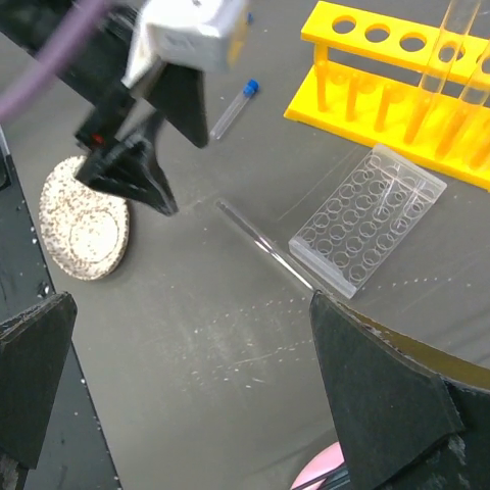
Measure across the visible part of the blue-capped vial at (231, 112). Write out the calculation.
True size ≈ 8.5 cm
Opposite edges: (212, 138), (256, 82)
Size in the image = √((256 - 212)² + (138 - 82)²) = 71 px
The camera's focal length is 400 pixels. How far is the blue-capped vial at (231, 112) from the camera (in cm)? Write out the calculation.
Distance = focal length × true size / size in the image = 400 × 8.5 / 71 = 47.9 cm
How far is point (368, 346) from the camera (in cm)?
9.9
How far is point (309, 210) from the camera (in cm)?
42.3
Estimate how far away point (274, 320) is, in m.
0.40
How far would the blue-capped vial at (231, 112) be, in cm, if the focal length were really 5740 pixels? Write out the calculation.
Distance = focal length × true size / size in the image = 5740 × 8.5 / 71 = 687.2 cm
